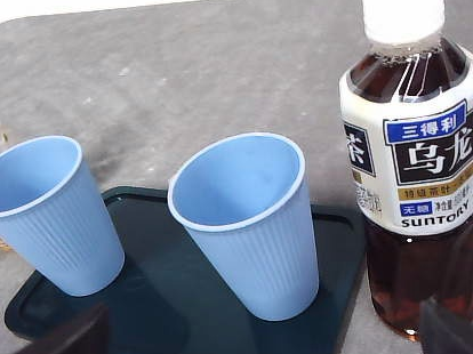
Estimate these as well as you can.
Query: For someone standing behind the camera and facing the same way, is the bottle @ (x=413, y=97) to their left or right of the cup?
Result: right
Query: Starting at the cup and applying the offset to the bottle @ (x=413, y=97) twice, on which side of the bottle @ (x=413, y=97) do you land, left or right?
Result: right
Query: In a nearest-first ordering of the cup and the bottle @ (x=413, y=97) by distance from the camera, would placing the bottle @ (x=413, y=97) second be wrong or correct?
Result: wrong
